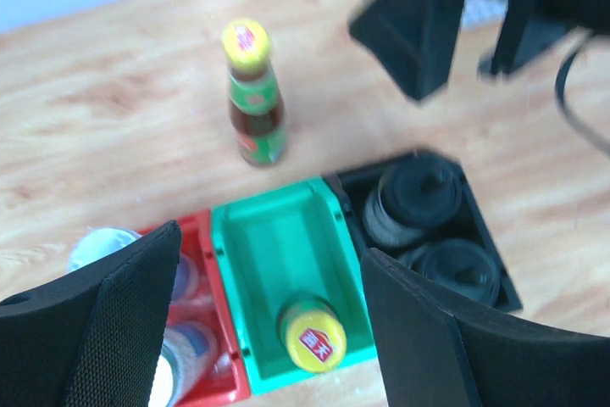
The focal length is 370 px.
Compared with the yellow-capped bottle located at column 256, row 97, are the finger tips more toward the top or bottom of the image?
Bottom
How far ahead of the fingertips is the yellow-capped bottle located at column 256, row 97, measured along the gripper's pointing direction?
0.173 meters
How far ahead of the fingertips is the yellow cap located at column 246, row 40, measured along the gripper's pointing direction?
0.168 meters
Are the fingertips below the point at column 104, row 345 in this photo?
No
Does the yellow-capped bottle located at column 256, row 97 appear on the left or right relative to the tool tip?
Left
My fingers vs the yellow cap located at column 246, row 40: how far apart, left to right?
Left 0.020 meters
